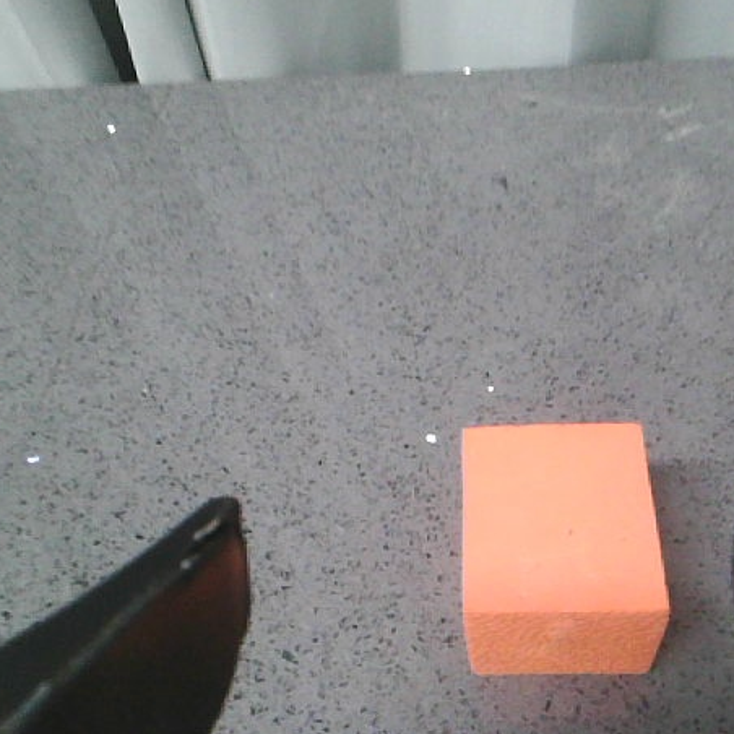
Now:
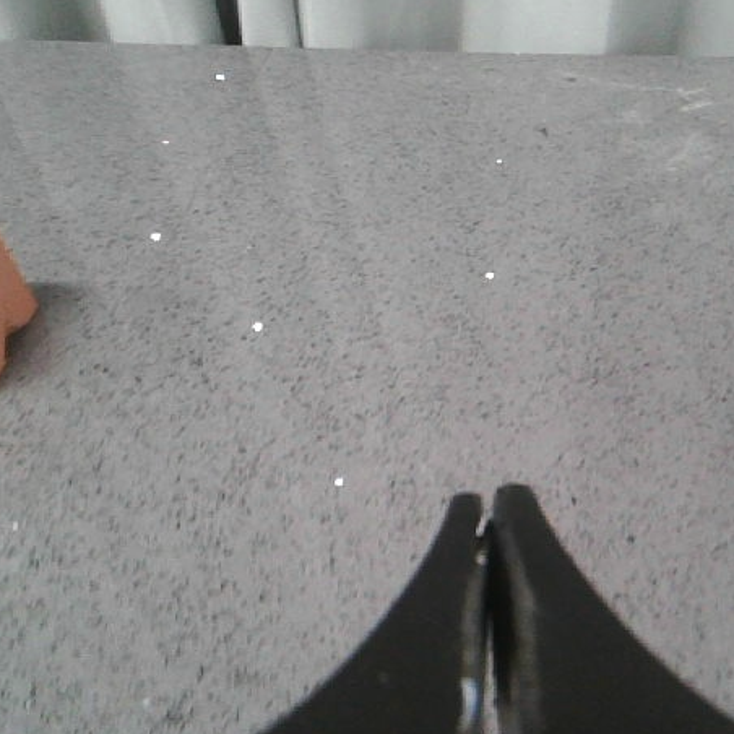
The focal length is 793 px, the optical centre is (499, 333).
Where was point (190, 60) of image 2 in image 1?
[74, 110]
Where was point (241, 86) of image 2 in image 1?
[135, 144]
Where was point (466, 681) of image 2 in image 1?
on the gripper
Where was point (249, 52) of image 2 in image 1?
[144, 93]
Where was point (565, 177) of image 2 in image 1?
[532, 250]
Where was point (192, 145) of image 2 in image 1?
[76, 235]
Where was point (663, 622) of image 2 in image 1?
out of view
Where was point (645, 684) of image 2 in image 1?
on the gripper
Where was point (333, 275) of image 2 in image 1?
[252, 424]
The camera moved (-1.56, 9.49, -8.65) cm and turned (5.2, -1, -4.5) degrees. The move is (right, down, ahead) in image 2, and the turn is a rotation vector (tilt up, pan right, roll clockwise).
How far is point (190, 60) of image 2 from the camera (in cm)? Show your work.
Match in image 1: (74, 110)
Lens distortion: small
Corrected for the turn = (74, 110) rotated by (-5.2, 1, 4.5) degrees = (116, 157)
Shift in y = 157 - 60 = 97 px
Pixels from centre = 157 - 333 = -176 px
Depth = (focal length × move down - pixels from centre × move ahead) / shift = (793 × 9.49 - (-176) × (-8.65)) / 97 = (7525.57 - 1522.4) / 97 = 6003.17 / 97 = 61.9 cm
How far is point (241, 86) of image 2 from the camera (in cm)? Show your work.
Match in image 1: (135, 144)
Lens distortion: small
Corrected for the turn = (135, 144) rotated by (-5.2, 1, 4.5) degrees = (171, 193)
Shift in y = 193 - 86 = 107 px
Pixels from centre = 193 - 333 = -140 px
Depth = (focal length × move down - pixels from centre × move ahead) / shift = (793 × 9.49 - (-140) × (-8.65)) / 107 = (7525.57 - 1211) / 107 = 6314.57 / 107 = 59.0 cm
